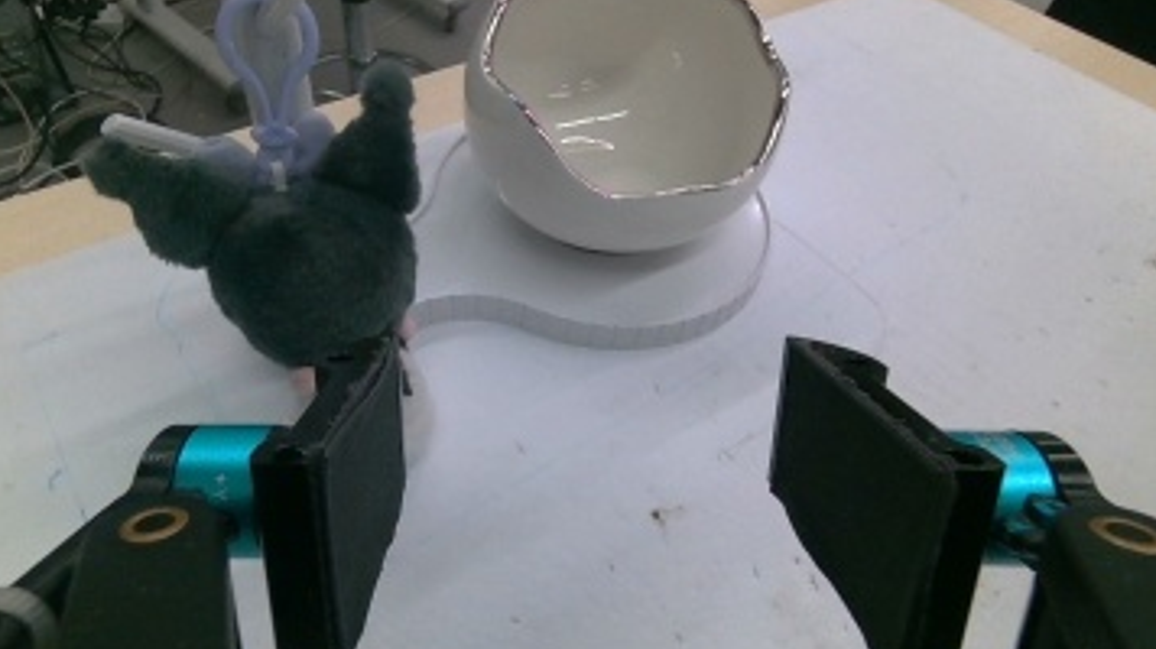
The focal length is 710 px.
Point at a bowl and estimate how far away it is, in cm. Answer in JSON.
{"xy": [631, 102], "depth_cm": 34.4}
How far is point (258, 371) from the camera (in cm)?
28.4
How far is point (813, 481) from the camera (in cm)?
9.4
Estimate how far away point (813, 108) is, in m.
0.435
